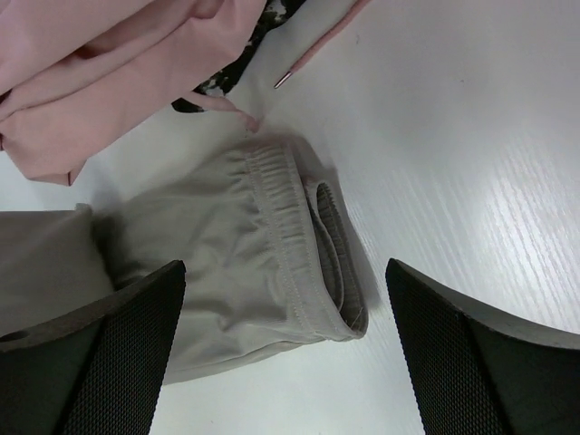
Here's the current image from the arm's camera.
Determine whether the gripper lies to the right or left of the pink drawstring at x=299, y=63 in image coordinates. Left.
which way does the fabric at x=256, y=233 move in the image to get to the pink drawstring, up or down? Up.
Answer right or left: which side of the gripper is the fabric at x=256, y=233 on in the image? Left.
